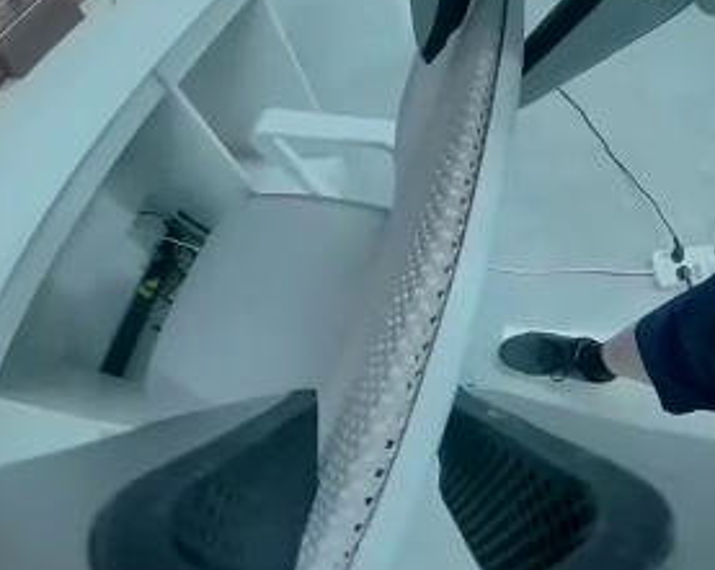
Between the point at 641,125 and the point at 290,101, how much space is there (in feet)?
3.43

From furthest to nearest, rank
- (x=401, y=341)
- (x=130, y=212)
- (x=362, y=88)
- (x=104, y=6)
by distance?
(x=362, y=88) > (x=130, y=212) > (x=104, y=6) > (x=401, y=341)

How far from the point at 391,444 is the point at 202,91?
112.7 cm

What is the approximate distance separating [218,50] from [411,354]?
963 millimetres

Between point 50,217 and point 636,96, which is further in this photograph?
point 636,96

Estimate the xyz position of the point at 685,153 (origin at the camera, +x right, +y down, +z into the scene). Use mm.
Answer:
(956, -340, 875)

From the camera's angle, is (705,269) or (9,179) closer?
(9,179)

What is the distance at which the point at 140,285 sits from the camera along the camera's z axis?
3.659 ft

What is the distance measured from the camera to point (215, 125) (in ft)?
3.59

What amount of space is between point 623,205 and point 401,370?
42.03 inches

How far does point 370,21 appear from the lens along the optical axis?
1.22 meters

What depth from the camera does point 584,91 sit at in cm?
104.5

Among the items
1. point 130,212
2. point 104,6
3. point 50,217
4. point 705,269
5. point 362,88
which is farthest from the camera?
point 362,88

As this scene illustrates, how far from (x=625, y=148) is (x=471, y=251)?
1175 mm

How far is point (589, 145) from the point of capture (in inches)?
38.42

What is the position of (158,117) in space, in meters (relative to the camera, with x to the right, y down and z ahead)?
(-0.361, -0.288, 0.609)

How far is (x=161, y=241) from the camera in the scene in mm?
1121

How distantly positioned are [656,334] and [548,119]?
84.1 centimetres

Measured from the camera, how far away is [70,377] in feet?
2.51

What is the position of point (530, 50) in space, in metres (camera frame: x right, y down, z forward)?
(0.072, -0.095, 0.133)

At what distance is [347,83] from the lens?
4.495 ft

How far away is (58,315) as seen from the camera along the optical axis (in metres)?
0.83
